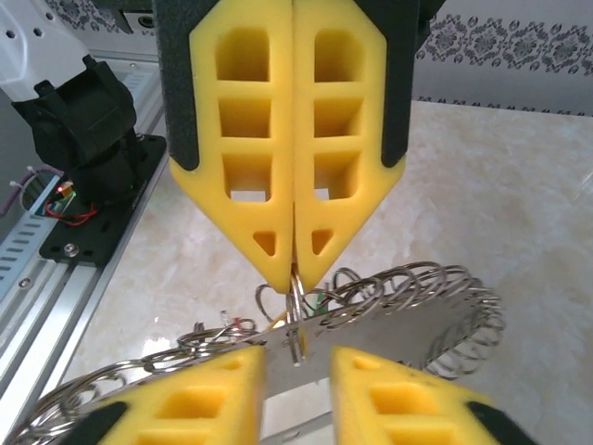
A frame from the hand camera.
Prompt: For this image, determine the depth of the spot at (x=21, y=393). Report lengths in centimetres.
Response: Close to 29.4 centimetres.

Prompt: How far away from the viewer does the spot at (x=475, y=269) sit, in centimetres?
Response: Approximately 38.2 centimetres.

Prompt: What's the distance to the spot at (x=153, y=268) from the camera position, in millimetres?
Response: Roughly 370 millimetres.

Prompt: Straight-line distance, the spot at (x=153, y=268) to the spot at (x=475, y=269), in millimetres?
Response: I'd say 335 millimetres.

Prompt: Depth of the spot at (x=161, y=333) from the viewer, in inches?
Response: 12.9 inches.

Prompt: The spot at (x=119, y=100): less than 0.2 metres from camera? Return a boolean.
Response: false

